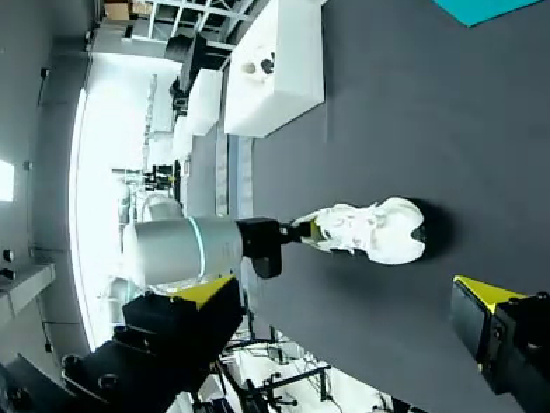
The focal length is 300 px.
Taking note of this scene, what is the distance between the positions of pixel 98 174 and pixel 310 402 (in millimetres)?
4158

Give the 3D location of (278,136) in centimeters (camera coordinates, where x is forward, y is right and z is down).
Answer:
(90.3, 0.8, -21.5)

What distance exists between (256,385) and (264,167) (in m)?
3.68

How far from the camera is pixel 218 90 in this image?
5.311 feet

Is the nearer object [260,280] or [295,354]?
[260,280]

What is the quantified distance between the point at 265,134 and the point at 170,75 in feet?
14.16

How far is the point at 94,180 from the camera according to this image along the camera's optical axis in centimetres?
403.8

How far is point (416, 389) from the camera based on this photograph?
1.447ft

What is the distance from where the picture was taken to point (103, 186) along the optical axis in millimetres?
4084

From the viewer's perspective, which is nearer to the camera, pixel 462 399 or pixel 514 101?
pixel 514 101

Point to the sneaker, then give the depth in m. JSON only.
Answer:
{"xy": [368, 229], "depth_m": 0.431}

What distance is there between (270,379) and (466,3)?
3.63 m

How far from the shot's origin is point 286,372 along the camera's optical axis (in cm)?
272.1

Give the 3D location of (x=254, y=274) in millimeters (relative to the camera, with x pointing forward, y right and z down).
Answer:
(1139, -86, 265)

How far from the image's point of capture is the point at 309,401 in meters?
2.38

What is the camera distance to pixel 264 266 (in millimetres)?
543

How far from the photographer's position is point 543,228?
0.25 m

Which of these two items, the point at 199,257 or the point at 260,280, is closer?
the point at 199,257
